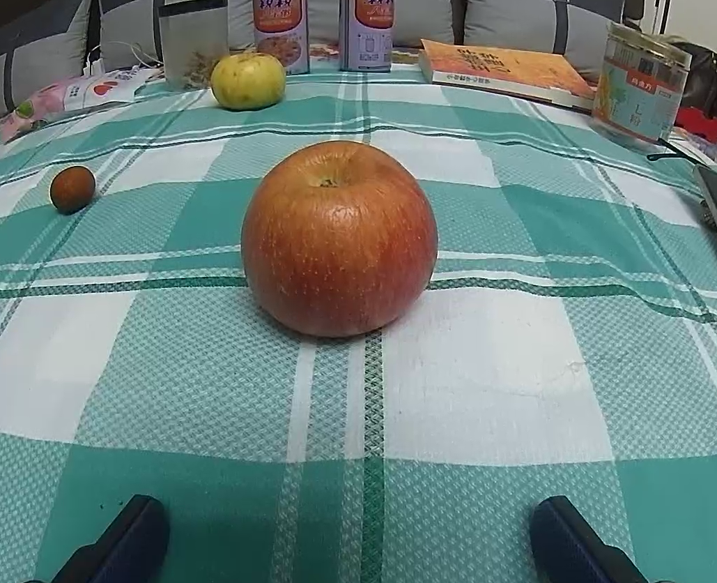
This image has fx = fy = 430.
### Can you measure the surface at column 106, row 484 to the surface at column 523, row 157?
12.1 inches

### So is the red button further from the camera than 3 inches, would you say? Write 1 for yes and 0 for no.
No red button in view, so I can't say.

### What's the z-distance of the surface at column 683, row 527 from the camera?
3.6 inches

